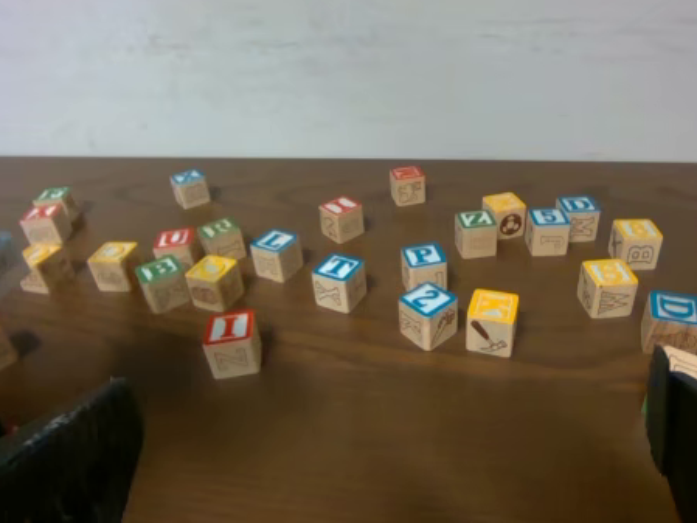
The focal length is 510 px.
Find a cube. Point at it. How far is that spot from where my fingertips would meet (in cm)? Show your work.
Where the fingertips would meet: at (389, 426), depth ≈ 9.5 cm
Cube: at (429, 304), depth ≈ 33.3 cm
Ahead = object depth − fingertip depth = 33.3 − 9.5 = 23.8 cm
Right of the fingertips ≈ 2.6 cm
Down from the fingertips ≈ 0.7 cm
Straight-line distance = √(ahead² + right² + down²) = √(23.8² + 2.6² + 0.7²) = 24.0 cm
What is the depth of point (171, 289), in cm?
38.7
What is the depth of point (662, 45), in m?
0.530
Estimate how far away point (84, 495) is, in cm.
7.7
